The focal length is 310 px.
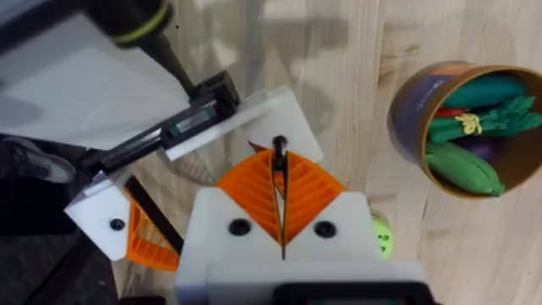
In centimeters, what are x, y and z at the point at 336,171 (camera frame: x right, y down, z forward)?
(8.3, 3.2, 41.4)

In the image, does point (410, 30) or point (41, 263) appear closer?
point (410, 30)

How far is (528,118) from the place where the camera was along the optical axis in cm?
28.9

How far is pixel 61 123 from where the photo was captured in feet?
0.43

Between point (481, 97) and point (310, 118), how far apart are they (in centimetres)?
18.0

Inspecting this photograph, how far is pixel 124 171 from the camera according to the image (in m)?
0.22

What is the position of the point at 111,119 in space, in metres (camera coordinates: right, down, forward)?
(-0.079, -0.014, 0.149)

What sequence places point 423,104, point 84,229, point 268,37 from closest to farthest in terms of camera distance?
point 84,229 → point 423,104 → point 268,37

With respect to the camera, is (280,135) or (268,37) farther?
(268,37)

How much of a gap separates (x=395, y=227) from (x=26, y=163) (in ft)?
4.34

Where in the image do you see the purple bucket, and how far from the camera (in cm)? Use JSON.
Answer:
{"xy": [423, 107], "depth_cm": 30.9}

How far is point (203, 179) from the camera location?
409 millimetres

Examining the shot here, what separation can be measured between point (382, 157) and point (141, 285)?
395mm

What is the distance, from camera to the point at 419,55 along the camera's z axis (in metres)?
0.37

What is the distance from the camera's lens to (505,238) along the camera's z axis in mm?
469

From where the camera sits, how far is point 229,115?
185 millimetres

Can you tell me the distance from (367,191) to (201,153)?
0.23 metres

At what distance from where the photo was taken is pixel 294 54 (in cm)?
36.0
